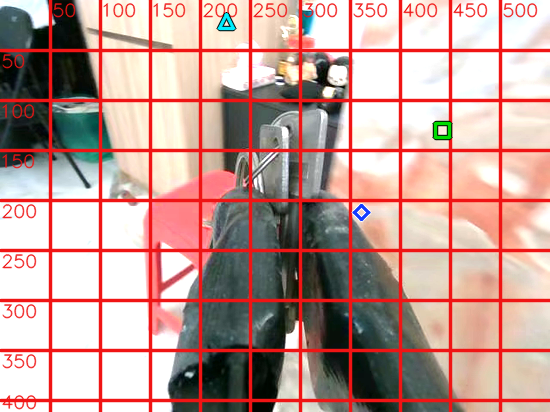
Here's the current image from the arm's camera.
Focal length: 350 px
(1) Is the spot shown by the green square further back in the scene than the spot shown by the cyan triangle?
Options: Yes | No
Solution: No
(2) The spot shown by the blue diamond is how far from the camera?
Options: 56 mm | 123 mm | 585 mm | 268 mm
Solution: 268 mm
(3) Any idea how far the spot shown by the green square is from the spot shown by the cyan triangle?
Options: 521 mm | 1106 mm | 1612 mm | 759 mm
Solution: 1106 mm
